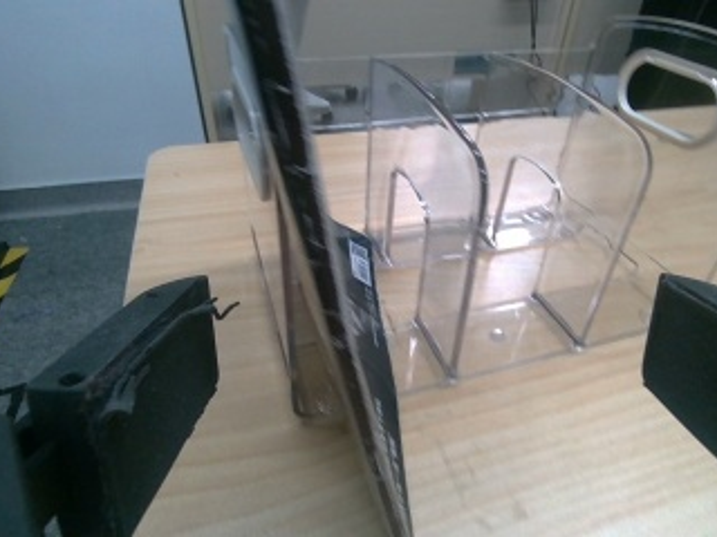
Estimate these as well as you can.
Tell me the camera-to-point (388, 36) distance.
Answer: 57.8 in
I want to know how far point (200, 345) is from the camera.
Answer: 3.4 in
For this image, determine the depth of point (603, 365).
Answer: 10.2 in
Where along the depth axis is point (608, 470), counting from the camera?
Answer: 8.3 in
